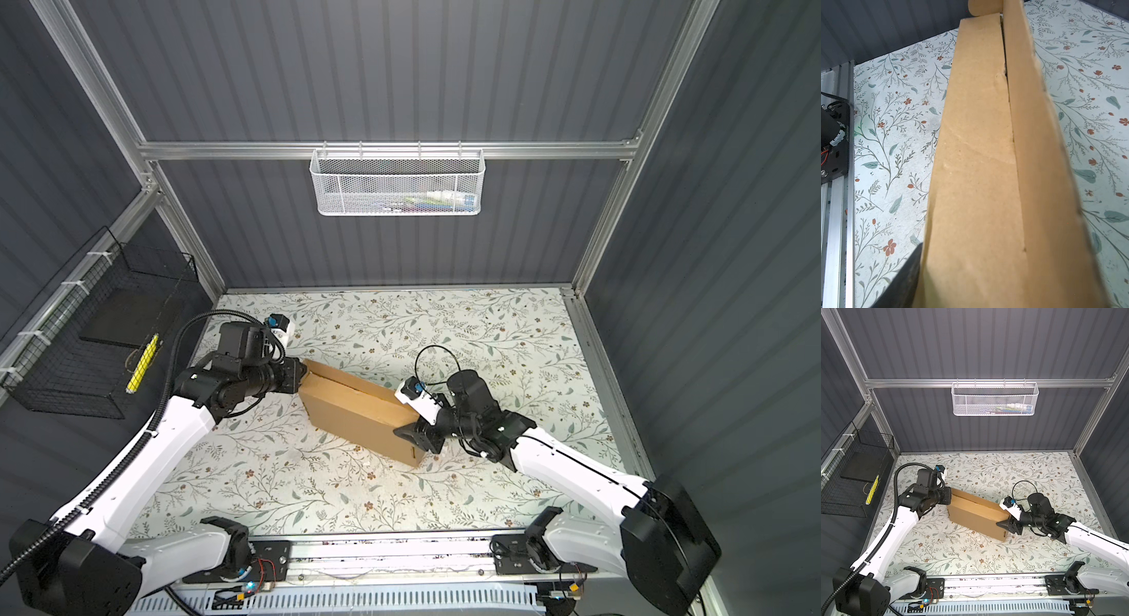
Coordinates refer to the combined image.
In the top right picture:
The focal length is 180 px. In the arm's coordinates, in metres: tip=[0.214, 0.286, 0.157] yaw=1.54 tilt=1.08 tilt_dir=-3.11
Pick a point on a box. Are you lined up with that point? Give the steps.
Box: pixel (976, 163)
Going straight down, the gripper lands at: (971, 253)
Gap right in the image ≈ 0.005 m
Gap up in the image ≈ 0.041 m
Image right, in the arm's axes = (cos(yaw), sin(yaw)) = (cos(1.54), sin(1.54)) = (0.031, 1.000)
Image up, in the arm's axes = (-sin(yaw), cos(yaw)) = (-1.000, 0.031)
Move = gap right · image right + gap up · image up = 0.005 · (0.031, 1.000) + 0.041 · (-1.000, 0.031) = (-0.041, 0.006) m
New position = tip + move = (0.214, 0.286) + (-0.041, 0.006) = (0.173, 0.292) m
Distance to move = √((-0.041)² + 0.006²) = 0.041 m
Lined up (within 0.02 m)? 0.041 ≥ 0.02, so no
